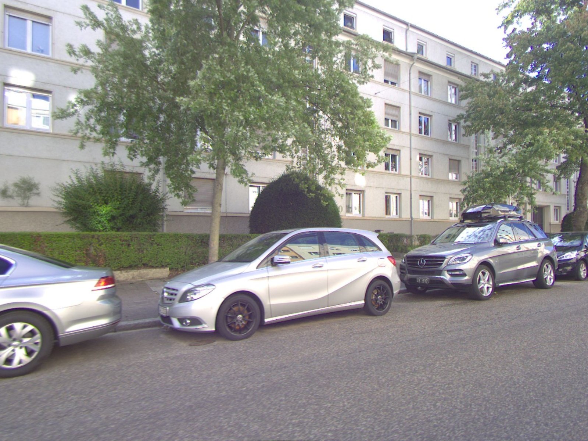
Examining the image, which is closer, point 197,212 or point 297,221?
point 297,221

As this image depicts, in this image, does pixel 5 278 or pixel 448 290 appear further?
pixel 448 290

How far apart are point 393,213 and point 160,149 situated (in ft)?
62.6

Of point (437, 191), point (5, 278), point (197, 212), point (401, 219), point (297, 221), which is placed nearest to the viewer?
point (5, 278)

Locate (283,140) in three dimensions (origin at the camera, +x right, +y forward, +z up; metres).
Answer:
(-0.23, 8.03, 1.70)

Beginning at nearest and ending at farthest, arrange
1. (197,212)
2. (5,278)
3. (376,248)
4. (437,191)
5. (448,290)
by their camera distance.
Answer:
(5,278)
(376,248)
(448,290)
(197,212)
(437,191)

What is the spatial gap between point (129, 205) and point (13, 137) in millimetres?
6943

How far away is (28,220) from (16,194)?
1.33 metres

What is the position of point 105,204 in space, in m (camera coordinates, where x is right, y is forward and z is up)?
(-6.18, 11.71, 0.50)

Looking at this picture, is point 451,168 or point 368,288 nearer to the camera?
point 368,288

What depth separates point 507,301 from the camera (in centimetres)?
760

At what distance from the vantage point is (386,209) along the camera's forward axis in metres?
25.7

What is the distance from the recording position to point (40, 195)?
1507 centimetres

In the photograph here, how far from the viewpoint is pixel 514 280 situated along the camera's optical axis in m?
8.65

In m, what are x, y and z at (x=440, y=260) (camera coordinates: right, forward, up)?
(3.77, 9.41, -0.98)

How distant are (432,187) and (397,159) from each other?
414 centimetres

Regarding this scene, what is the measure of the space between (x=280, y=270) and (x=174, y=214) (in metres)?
13.2

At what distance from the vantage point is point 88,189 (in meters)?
11.5

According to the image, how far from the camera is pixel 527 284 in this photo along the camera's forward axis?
32.7ft

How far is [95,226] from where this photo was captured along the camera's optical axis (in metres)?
11.2

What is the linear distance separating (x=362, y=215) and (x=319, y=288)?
1885 cm

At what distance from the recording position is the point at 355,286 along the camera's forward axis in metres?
6.10

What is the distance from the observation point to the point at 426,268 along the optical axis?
8.13m
